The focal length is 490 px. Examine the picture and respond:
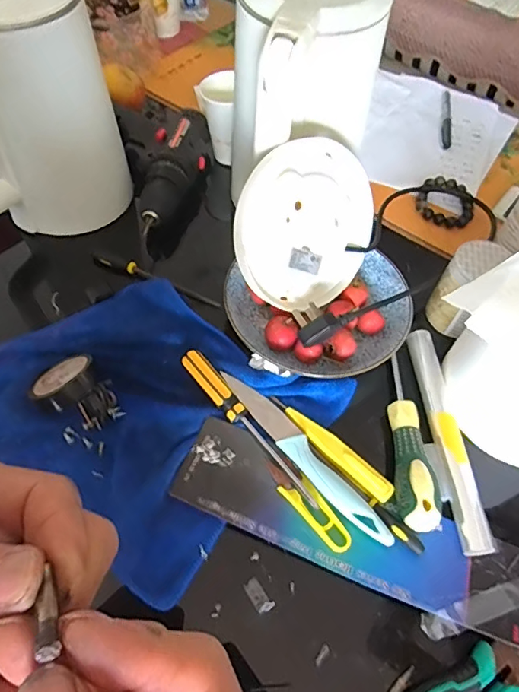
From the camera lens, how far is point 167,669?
14.2 cm

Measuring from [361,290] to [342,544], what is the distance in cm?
23.1

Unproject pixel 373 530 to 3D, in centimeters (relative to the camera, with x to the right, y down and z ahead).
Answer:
(8.7, 14.2, 37.3)

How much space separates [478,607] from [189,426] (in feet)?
0.842

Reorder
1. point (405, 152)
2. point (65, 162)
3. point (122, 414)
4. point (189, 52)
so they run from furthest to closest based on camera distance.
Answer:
point (189, 52)
point (405, 152)
point (65, 162)
point (122, 414)

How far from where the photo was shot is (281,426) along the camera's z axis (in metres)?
0.420

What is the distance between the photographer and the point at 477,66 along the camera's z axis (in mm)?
1055

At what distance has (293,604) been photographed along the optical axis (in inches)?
14.02

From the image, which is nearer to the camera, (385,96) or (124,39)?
(124,39)

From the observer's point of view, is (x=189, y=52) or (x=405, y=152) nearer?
(x=405, y=152)

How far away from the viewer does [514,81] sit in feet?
3.350

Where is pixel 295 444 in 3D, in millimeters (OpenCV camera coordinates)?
(30, 82, 406)

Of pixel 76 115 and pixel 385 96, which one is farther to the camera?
pixel 385 96

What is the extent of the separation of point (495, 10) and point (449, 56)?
11.4 cm

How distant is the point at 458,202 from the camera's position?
577 millimetres

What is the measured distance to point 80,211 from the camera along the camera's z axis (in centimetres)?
51.9

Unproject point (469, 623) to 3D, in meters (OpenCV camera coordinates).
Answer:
(0.148, 0.196, 0.343)

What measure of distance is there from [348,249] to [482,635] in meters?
0.324

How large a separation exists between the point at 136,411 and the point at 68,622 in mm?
294

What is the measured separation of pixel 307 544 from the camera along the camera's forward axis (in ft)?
1.224

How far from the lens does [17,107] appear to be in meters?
0.430

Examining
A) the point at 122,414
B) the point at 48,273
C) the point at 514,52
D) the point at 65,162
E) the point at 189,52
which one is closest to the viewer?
the point at 122,414

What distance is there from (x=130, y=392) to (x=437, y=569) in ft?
0.941
